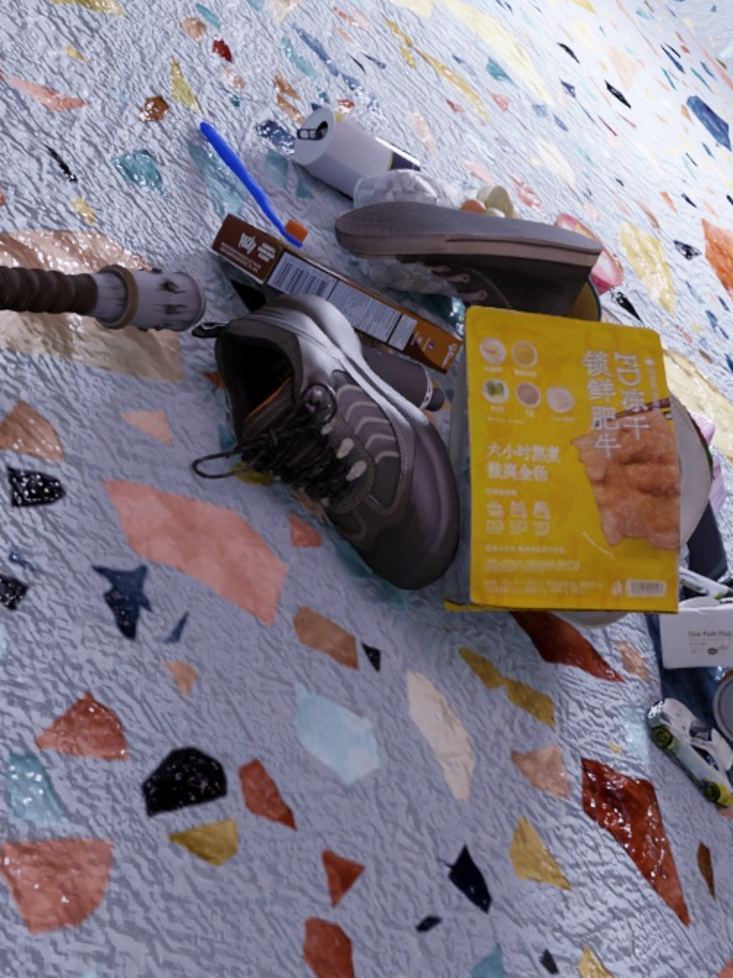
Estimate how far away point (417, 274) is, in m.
1.186
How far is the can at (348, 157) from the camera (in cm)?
126.7
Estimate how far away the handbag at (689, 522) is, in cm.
107.3
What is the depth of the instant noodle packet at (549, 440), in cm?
98.7
